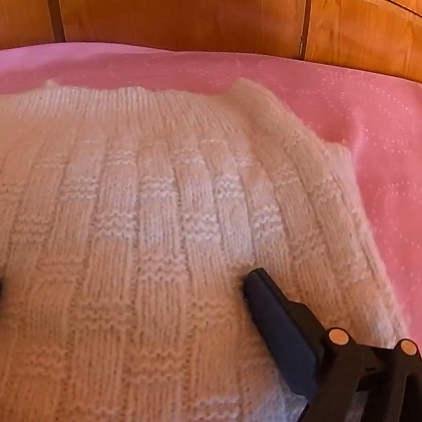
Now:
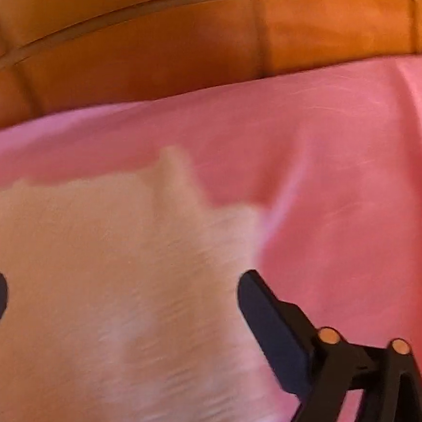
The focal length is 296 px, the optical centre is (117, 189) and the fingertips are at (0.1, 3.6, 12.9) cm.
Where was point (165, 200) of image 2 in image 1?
[269, 124]
